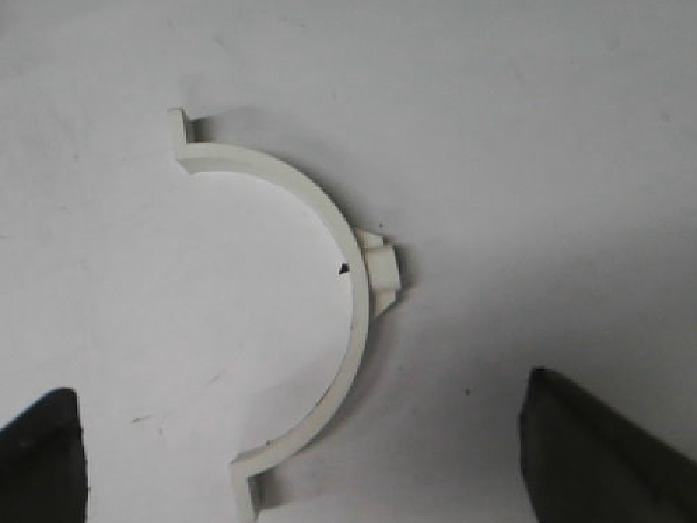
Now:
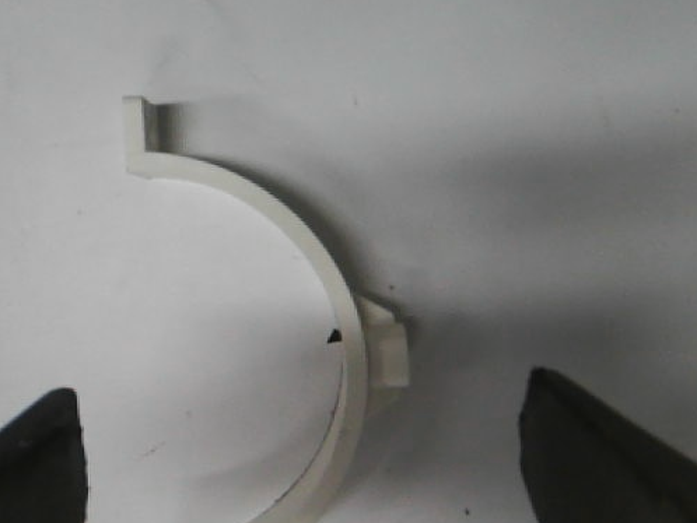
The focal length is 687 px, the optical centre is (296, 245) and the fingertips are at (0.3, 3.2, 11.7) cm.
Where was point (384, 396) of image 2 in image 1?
[383, 297]
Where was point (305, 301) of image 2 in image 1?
[318, 246]
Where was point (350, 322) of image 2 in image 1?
[352, 251]
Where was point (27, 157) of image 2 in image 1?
[103, 172]
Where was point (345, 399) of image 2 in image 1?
[357, 312]
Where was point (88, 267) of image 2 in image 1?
[155, 246]
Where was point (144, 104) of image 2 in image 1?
[184, 114]
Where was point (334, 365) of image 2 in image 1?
[346, 291]
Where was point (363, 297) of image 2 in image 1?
[359, 229]
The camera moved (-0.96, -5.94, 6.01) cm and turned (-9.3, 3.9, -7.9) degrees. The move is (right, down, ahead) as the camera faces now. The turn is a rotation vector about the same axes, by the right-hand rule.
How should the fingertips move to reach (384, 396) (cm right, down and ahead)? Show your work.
Same point in image 1: (383, 297)
Lens distortion: small
Without the rotation = (383, 297) rotated by (9.3, -3.9, 7.9) degrees = (336, 194)
Disparity in y = 194 - 396 = -202 px
Pixels from centre = 194 - 245 = -51 px
Depth = (focal length × move down - pixels from centre × move ahead) / disparity = (687 × (-5.94) - (-51) × 6.01) / (-202) = (-4080.78 - (-306.51)) / (-202) = -3774.27 / (-202) = 18.7 cm
Right of the camera = (x - centre x) × depth / focal length = (384 - 296) × 18.7 / 687 = 2.4 cm
Down from the camera = (y - centre y) × depth / focal length = (396 - 245) × 18.7 / 687 = 4.1 cm
Offset = (right, down, depth) - fingertips = (2.4, 4.1, 18.7) - (0.3, 3.2, 11.7) = (2.1, 0.9, 7.0) cm
If I closed now, would that point be between the fingertips? no
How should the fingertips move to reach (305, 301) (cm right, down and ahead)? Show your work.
Same point in image 1: (318, 246)
Lens distortion: small
Without the rotation = (318, 246) rotated by (9.3, -3.9, 7.9) degrees = (279, 134)
Disparity in y = 134 - 301 = -167 px
Pixels from centre = 134 - 245 = -111 px
Depth = (focal length × move down - pixels from centre × move ahead) / disparity = (687 × (-5.94) - (-111) × 6.01) / (-167) = (-4080.78 - (-667.11)) / (-167) = -3413.67 / (-167) = 20.4 cm
Right of the camera = (x - centre x) × depth / focal length = (305 - 296) × 20.4 / 687 = 0.3 cm
Down from the camera = (y - centre y) × depth / focal length = (301 - 245) × 20.4 / 687 = 1.7 cm
Offset = (right, down, depth) - fingertips = (0.3, 1.7, 20.4) - (0.3, 3.2, 11.7) = (0.0, -1.5, 8.7) cm
If I closed now, would that point be between the fingertips? no
